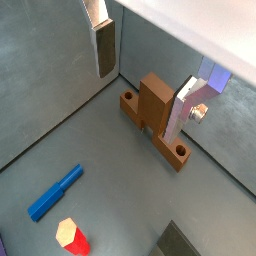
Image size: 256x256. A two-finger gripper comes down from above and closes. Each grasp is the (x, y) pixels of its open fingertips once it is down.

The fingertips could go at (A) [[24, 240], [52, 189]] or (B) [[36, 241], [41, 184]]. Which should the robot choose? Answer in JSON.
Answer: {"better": "B", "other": "finger_hits_object"}

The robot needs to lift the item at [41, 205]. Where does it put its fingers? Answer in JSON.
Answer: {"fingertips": [[50, 181], [69, 203]]}

